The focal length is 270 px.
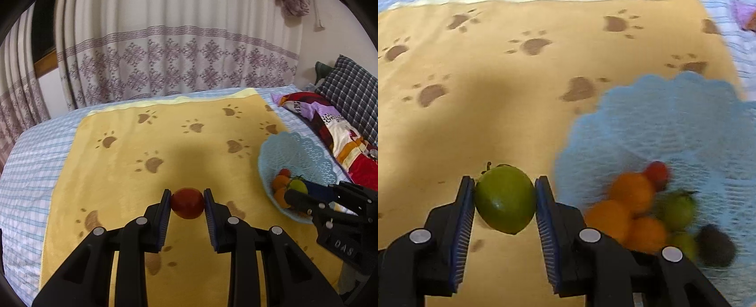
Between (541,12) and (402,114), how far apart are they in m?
0.276

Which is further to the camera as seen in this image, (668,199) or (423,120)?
(423,120)

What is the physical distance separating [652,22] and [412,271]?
1.407 ft

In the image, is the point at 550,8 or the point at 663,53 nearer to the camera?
the point at 663,53

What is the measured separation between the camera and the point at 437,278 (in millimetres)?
64

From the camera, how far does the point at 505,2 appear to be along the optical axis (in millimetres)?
421

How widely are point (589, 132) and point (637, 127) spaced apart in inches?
2.11

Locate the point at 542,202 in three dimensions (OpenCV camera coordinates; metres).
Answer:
(-0.009, 0.019, 0.106)

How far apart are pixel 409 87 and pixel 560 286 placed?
347mm

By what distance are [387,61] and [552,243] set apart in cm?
42.6

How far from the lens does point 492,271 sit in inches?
7.81

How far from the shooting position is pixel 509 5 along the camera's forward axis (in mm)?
416

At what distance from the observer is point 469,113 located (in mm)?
295

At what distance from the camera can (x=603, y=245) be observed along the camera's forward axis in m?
0.081

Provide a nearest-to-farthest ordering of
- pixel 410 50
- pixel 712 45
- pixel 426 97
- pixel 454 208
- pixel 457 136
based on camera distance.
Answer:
1. pixel 454 208
2. pixel 457 136
3. pixel 426 97
4. pixel 712 45
5. pixel 410 50

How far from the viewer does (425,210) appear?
229 millimetres

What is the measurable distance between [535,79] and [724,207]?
25.6 cm

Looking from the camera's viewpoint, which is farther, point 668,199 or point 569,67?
point 569,67

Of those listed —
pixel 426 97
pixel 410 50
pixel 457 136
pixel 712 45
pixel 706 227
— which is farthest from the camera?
pixel 410 50

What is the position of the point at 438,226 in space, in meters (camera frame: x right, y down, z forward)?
(-0.042, 0.026, 0.084)

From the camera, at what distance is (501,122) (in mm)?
287

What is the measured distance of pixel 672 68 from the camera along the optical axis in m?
0.325

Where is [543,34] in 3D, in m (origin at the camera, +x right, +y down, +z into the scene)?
(-0.031, -0.177, 0.379)
